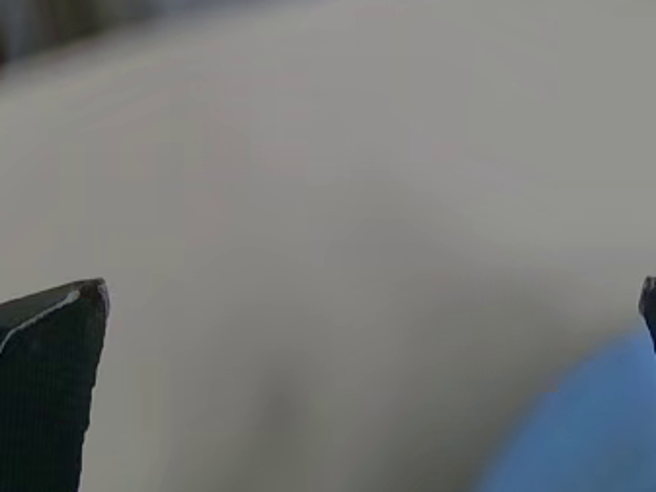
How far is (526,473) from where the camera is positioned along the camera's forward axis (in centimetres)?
14.6

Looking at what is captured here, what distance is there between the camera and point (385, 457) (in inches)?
6.22

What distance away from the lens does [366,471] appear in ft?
0.511

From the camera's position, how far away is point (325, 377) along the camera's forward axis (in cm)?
16.9

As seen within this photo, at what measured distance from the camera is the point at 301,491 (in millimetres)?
151

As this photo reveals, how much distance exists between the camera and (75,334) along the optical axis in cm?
8.8

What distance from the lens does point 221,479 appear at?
0.150 meters

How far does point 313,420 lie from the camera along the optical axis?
16.2cm

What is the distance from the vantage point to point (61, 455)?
0.082 metres
